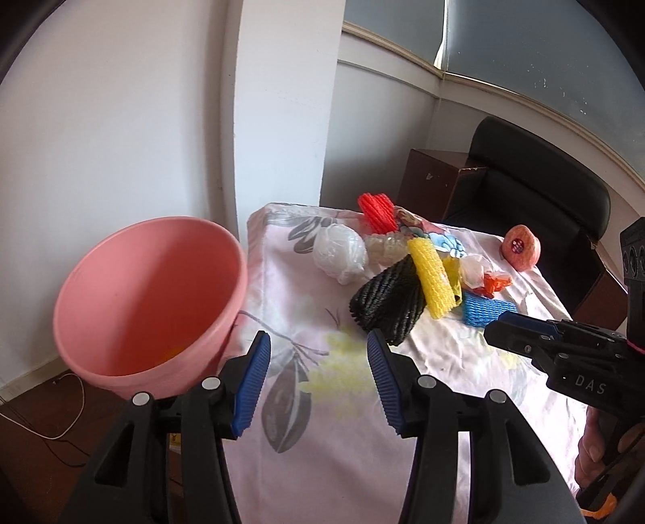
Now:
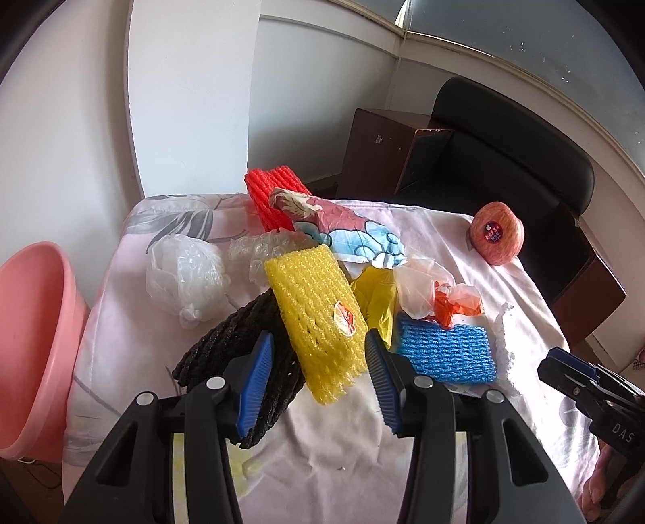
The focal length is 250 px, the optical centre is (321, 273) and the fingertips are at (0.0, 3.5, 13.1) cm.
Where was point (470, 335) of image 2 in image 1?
[505, 306]
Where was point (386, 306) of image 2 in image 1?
[457, 279]
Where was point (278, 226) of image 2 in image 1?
[390, 230]
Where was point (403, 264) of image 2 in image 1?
[465, 256]
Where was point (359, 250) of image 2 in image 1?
[443, 245]
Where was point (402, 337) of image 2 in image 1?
[466, 300]
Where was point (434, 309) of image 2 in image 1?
[483, 283]
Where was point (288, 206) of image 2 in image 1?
[405, 217]
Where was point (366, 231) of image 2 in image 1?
[445, 235]
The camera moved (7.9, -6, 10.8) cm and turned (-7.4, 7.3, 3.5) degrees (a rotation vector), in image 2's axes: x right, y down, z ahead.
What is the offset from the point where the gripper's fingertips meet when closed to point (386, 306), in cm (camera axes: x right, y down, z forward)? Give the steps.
Same point in image 1: (457, 279)
Lens distortion: large, but it has little effect on this depth
With the camera's turn undone = (457, 279) rotated by (7.4, -7.3, -3.5) degrees = (418, 240)
Disparity in y = 240 - 306 = -66 px
Pixels from centre = 240 - 273 = -33 px
Depth = (focal length × move down - pixels from centre × move ahead) / disparity = (250 × (-6) - (-33) × 10.8) / (-66) = (-1500 - (-356.4)) / (-66) = -1143.6 / (-66) = 17.3 cm
Right of the camera ≈ 4.7 cm
Down from the camera ≈ 2.3 cm
Offset = (right, down, depth) - fingertips = (4.7, 2.3, 17.3) - (0.0, 3.5, 13.1) = (4.7, -1.2, 4.2) cm
Would closing now pinch that exact spot? no
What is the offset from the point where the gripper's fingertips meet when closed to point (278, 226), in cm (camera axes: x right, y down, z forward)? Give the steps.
Same point in image 1: (390, 230)
Lens distortion: small
With the camera's turn undone = (390, 230) rotated by (7.4, -7.3, -3.5) degrees = (355, 194)
Disparity in x = 355 - 278 = 77 px
Pixels from centre = 355 - 321 = 34 px
Depth = (focal length × move right - pixels from centre × move ahead) / disparity = (250 × 7.9 - 34 × 10.8) / 77 = (1975 - 367.2) / 77 = 1607.8 / 77 = 20.9 cm
Right of the camera ≈ -3.7 cm
Down from the camera ≈ -4.1 cm
Offset = (right, down, depth) - fingertips = (-3.7, -4.1, 20.9) - (0.0, 3.5, 13.1) = (-3.7, -7.6, 7.8) cm
Would closing now pinch that exact spot? no
